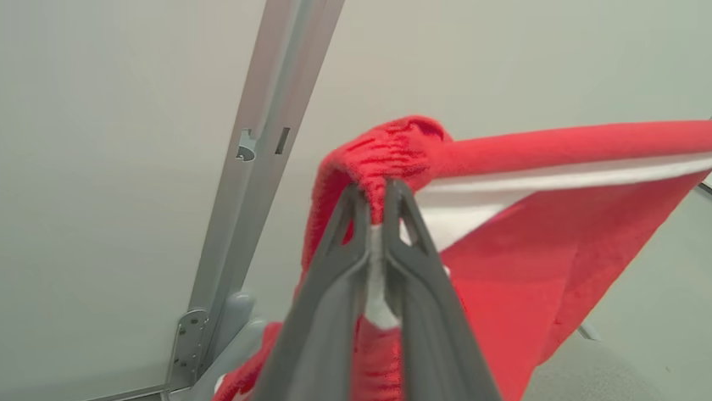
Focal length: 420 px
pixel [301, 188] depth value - 49.5 centimeters.
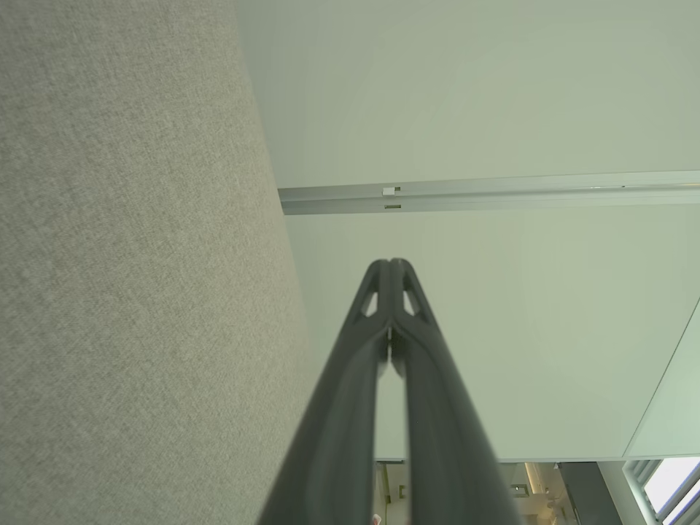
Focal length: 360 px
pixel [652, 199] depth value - 61.9 centimeters.
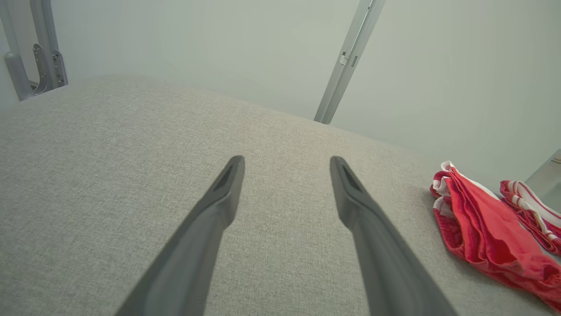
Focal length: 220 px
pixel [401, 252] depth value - 6.0 centimeters.
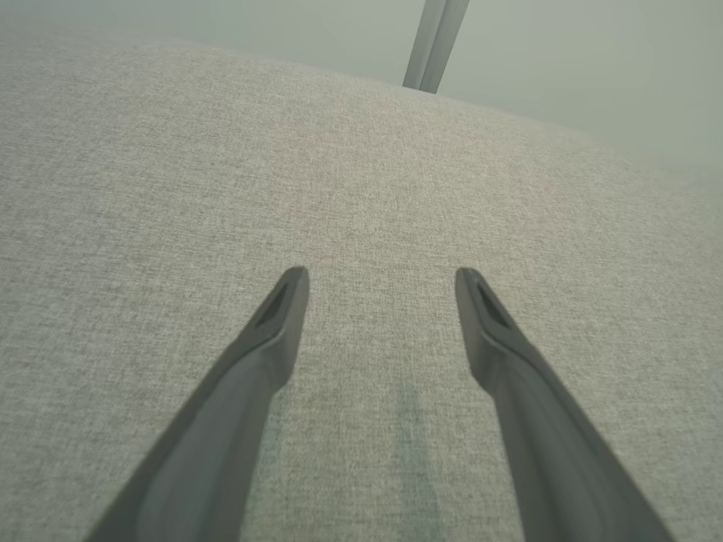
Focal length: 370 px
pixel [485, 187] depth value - 23.4 centimeters.
